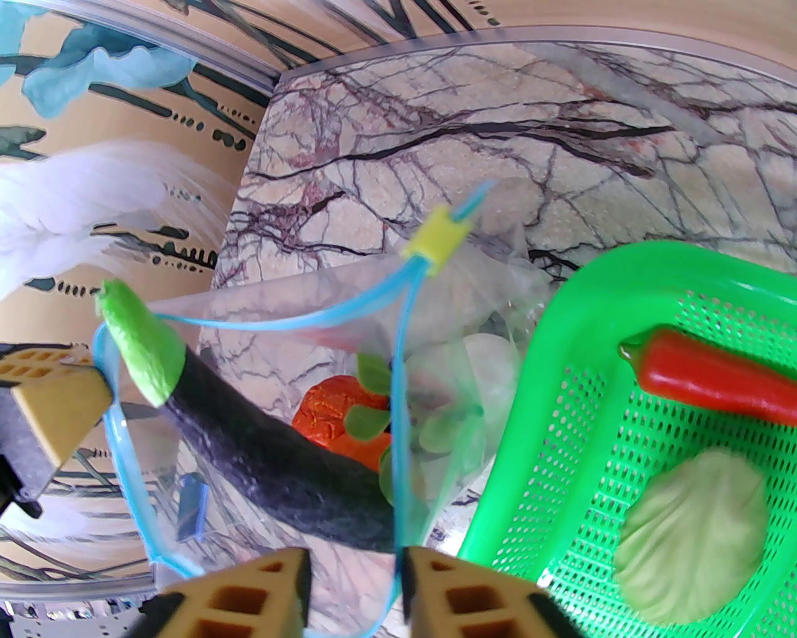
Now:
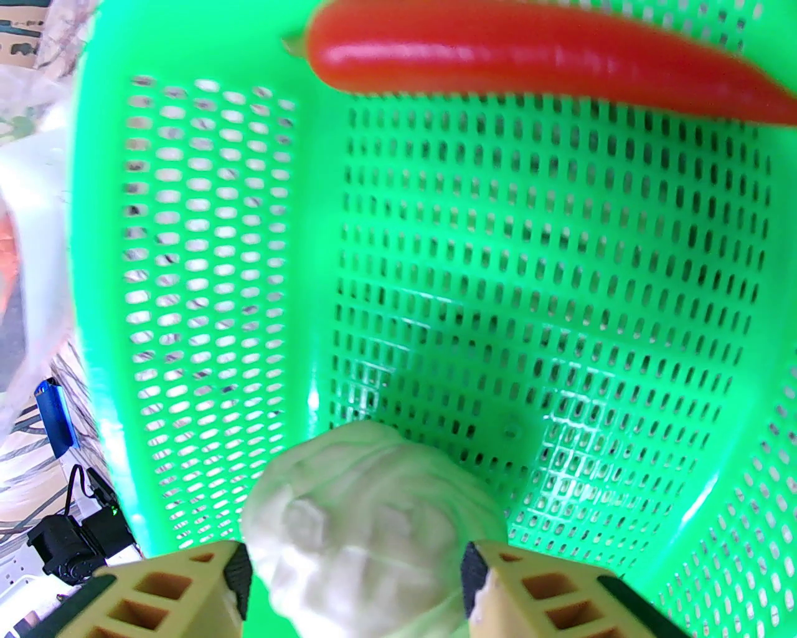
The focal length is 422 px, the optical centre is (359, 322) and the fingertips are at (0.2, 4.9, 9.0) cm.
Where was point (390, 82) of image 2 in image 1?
[674, 397]
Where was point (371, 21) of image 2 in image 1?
[679, 362]
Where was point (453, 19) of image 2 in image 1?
[711, 373]
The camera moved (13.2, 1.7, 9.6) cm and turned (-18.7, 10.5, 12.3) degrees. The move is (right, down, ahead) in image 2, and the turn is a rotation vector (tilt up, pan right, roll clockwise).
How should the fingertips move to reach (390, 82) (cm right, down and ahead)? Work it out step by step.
In image 1: (674, 397)
Lens distortion: too large to triangulate
Estimated depth ≈ 11.4 cm
Right of the camera ≈ 1.0 cm
Down from the camera ≈ -7.4 cm
From the fingertips = (right, down, depth) − fingertips = (1.0, -7.4, 11.4) − (0.2, 4.9, 9.0) = (0.8, -12.3, 2.4) cm
Between the fingers? no
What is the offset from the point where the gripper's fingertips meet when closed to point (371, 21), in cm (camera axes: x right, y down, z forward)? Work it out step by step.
In image 1: (679, 362)
Lens distortion: too large to triangulate
Estimated depth ≈ 10.1 cm
Right of the camera ≈ 0.4 cm
Down from the camera ≈ -9.1 cm
From the fingertips = (right, down, depth) − fingertips = (0.4, -9.1, 10.1) − (0.2, 4.9, 9.0) = (0.2, -14.0, 1.1) cm
Between the fingers? no
